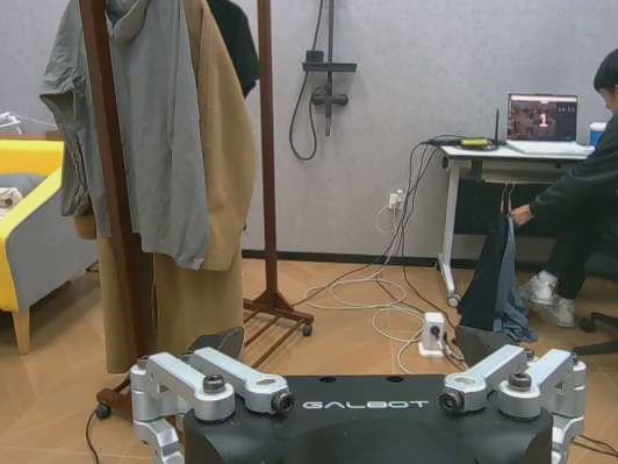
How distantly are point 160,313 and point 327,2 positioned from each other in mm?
1772

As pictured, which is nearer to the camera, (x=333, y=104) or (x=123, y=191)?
(x=123, y=191)

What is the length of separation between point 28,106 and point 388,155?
2.072 m

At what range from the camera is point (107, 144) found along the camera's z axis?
1109mm

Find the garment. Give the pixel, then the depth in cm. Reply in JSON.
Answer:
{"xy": [497, 284], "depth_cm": 177.9}

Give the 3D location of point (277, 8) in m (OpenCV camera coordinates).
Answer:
(-0.163, -1.149, 2.355)

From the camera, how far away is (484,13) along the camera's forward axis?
2.242 metres

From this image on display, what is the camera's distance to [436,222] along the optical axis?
8.462 ft

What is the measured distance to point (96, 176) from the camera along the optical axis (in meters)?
1.206

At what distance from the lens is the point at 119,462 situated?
51.09 inches

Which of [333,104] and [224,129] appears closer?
[224,129]

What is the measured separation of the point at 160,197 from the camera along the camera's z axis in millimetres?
1108

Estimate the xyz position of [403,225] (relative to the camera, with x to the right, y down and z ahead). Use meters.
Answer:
(0.542, -0.040, 2.599)

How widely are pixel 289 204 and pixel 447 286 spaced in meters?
0.993

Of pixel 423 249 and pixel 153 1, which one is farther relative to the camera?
pixel 423 249

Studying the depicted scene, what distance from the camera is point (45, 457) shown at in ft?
4.331

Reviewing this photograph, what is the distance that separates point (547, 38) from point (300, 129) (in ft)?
4.402

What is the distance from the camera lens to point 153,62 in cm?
103.9
